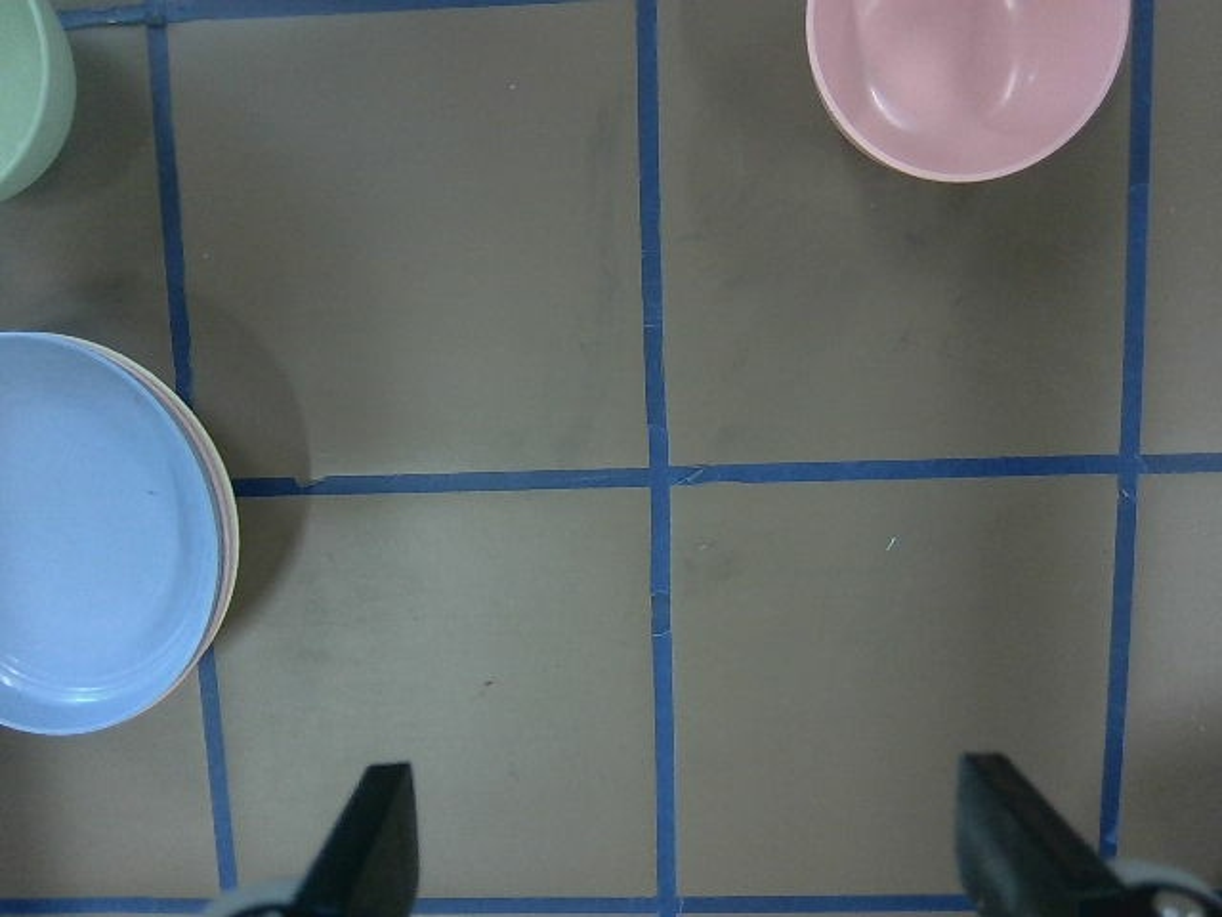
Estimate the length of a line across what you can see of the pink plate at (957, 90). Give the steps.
True span ~ 12.5 cm
Edge pixels: (820, 90), (1106, 90)
Span in pixels = 1106 - 820 = 286 px
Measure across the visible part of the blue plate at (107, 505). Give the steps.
True span ~ 18.2 cm
Edge pixels: (110, 362), (110, 725)
Span in pixels = 725 - 362 = 363 px
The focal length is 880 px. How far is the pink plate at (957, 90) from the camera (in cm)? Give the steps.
Depth = focal length * true span / span in pixels = 880 * 12.5 / 286 = 38.5 cm
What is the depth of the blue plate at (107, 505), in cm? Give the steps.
Depth = focal length * true span / span in pixels = 880 * 18.2 / 363 = 44.1 cm
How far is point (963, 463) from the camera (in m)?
0.452
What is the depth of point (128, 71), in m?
0.442
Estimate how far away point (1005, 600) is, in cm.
46.0
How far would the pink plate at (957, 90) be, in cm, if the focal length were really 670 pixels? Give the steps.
Depth = focal length * true span / span in pixels = 670 * 12.5 / 286 = 29.3 cm
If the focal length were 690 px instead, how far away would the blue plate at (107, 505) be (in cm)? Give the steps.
Depth = focal length * true span / span in pixels = 690 * 18.2 / 363 = 34.6 cm
